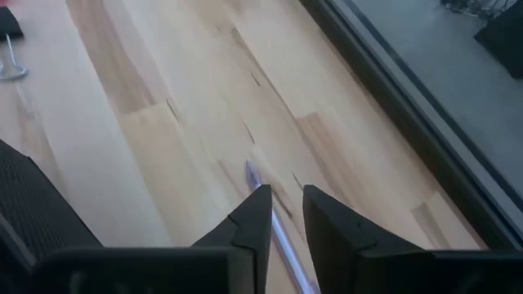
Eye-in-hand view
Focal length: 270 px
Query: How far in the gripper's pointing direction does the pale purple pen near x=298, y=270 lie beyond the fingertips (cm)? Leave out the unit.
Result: 4.0
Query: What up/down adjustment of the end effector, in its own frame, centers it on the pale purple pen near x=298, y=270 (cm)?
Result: down 8.2
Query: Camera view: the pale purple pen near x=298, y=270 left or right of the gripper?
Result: right
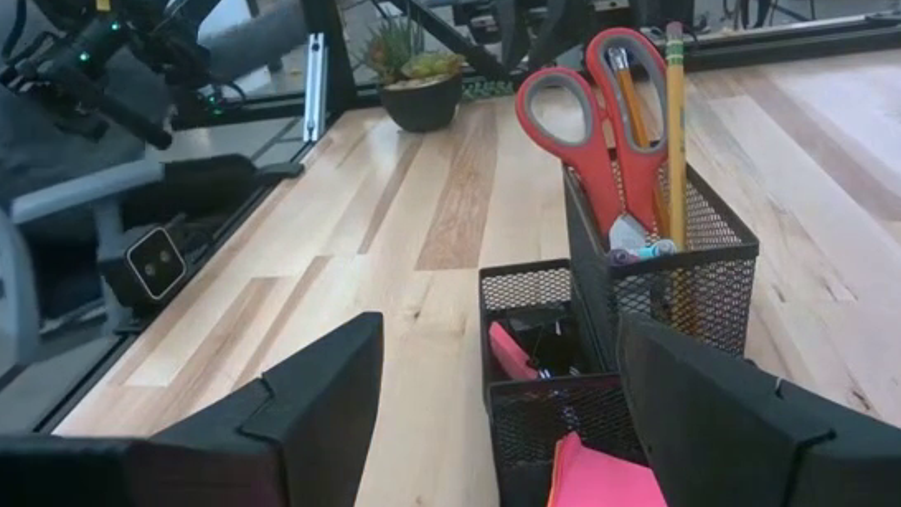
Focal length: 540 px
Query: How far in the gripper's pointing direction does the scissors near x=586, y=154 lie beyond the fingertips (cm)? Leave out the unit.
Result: 16.1
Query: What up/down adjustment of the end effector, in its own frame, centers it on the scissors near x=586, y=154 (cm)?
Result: up 0.4
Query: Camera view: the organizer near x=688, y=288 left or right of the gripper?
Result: right
